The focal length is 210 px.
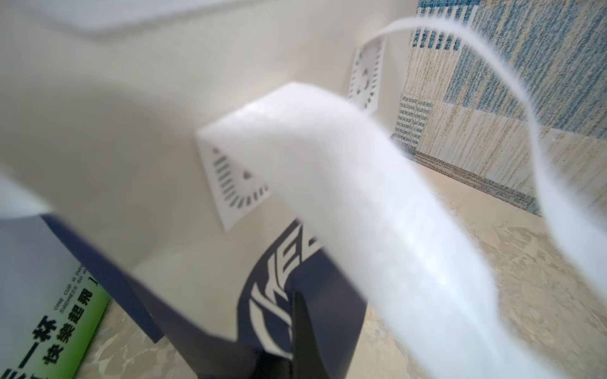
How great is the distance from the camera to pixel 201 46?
4.7 centimetres

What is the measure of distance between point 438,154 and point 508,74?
0.174m

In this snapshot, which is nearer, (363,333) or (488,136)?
(363,333)

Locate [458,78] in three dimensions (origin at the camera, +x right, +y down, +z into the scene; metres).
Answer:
(0.319, -0.192, 0.409)

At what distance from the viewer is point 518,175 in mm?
389

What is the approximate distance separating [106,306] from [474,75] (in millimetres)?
619

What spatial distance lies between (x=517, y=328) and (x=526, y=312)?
2.7 centimetres

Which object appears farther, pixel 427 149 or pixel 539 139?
pixel 427 149

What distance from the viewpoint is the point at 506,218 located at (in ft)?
1.038

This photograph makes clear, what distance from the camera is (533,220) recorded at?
0.312 meters

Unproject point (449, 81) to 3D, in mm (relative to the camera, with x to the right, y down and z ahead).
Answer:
(311, -191, 422)

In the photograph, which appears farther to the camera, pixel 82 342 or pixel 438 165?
pixel 438 165

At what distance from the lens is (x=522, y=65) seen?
0.339 meters

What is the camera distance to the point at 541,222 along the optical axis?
310 mm

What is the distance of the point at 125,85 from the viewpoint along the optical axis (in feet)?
0.139

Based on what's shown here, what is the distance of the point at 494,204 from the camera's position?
0.339 meters

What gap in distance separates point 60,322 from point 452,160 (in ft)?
2.062
